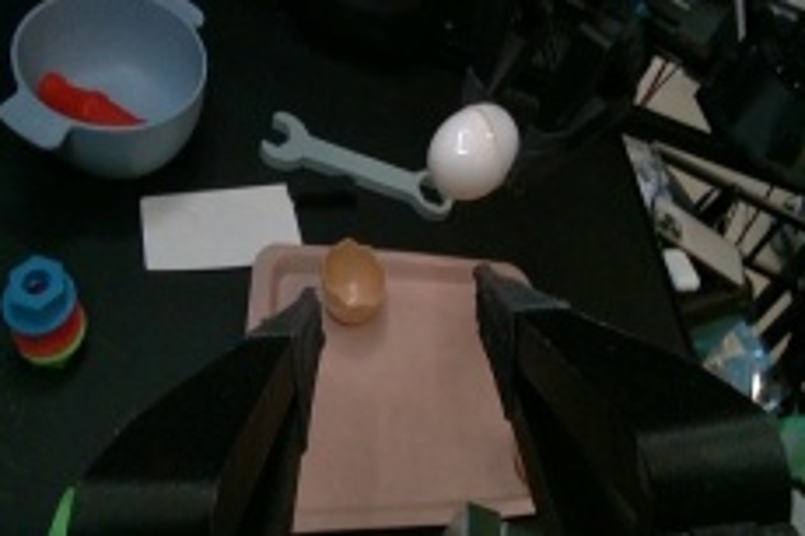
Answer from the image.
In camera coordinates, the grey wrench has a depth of 17.4 in.
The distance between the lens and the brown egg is 13.9 in.
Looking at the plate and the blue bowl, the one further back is the blue bowl.
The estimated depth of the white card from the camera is 14.8 in.
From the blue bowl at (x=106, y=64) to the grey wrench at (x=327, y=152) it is 6.6 in.
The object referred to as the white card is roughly 3.9 in long.
